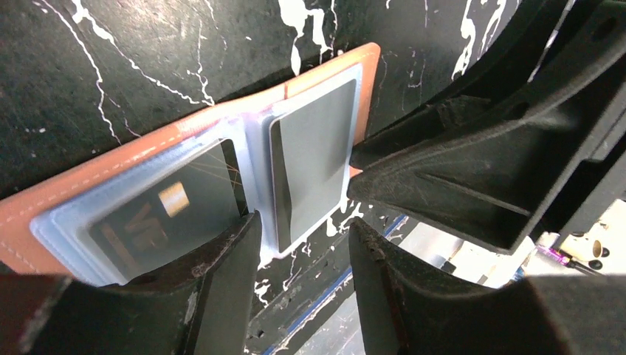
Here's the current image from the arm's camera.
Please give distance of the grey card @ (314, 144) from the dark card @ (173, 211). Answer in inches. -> 2.6 in
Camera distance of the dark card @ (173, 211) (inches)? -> 4.4 in
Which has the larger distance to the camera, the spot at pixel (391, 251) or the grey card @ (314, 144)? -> The grey card @ (314, 144)
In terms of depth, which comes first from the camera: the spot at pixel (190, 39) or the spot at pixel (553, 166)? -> The spot at pixel (190, 39)
